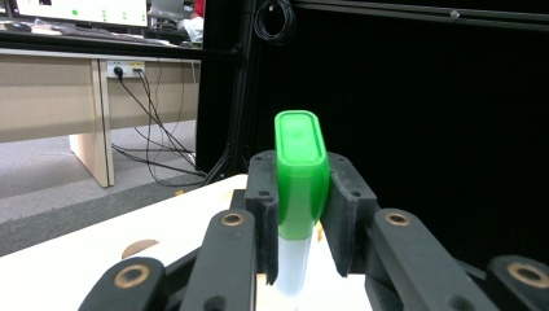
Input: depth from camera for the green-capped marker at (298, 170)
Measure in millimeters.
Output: That's 86 millimeters.
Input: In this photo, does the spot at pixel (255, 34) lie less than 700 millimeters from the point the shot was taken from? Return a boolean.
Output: false
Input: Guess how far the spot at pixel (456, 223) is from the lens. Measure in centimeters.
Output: Approximately 92.2 centimeters.
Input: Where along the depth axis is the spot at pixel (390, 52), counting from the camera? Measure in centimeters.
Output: Depth: 94.8 centimeters.
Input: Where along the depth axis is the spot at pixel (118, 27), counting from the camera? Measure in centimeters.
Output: Approximately 172.2 centimeters.
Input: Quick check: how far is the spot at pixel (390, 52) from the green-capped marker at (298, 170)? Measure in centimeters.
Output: Looks like 100.9 centimeters.
